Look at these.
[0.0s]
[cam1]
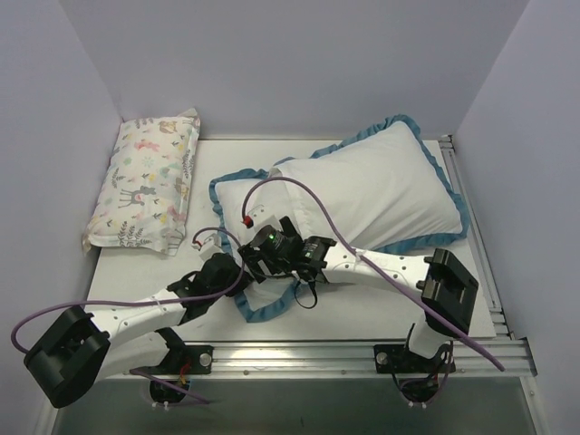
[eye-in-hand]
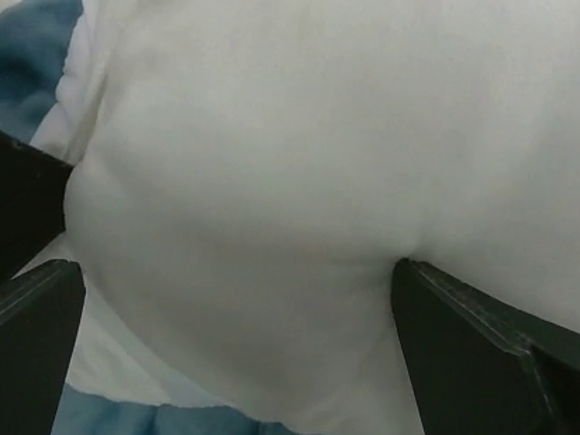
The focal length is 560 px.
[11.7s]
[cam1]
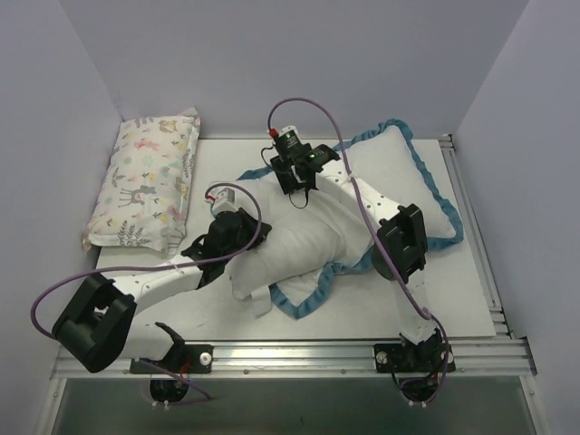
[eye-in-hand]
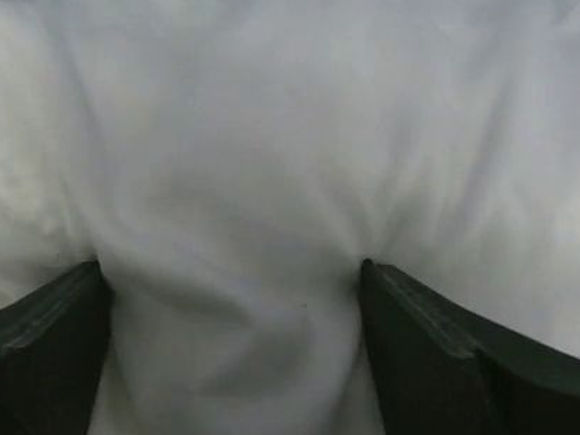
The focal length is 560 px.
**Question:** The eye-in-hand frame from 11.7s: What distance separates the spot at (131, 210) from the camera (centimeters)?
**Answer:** 13.3

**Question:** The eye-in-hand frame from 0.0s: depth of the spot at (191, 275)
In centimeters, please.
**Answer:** 15.4

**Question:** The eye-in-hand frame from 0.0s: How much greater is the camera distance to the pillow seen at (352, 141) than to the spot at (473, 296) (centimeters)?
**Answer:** 2.2

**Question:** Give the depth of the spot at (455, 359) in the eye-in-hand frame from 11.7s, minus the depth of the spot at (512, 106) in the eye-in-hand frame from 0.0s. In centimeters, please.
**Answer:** -4.4

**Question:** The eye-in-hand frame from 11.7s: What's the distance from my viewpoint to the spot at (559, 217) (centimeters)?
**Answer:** 15.9

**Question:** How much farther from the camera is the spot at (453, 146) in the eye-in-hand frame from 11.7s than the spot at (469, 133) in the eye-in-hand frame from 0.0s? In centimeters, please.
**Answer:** 2.7

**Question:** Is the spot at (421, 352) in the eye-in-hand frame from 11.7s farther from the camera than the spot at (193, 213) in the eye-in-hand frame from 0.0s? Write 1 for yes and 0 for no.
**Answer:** 0

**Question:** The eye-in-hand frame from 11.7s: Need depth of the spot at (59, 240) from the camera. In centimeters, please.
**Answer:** 12.8

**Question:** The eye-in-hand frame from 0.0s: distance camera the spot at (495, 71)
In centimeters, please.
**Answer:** 12.9

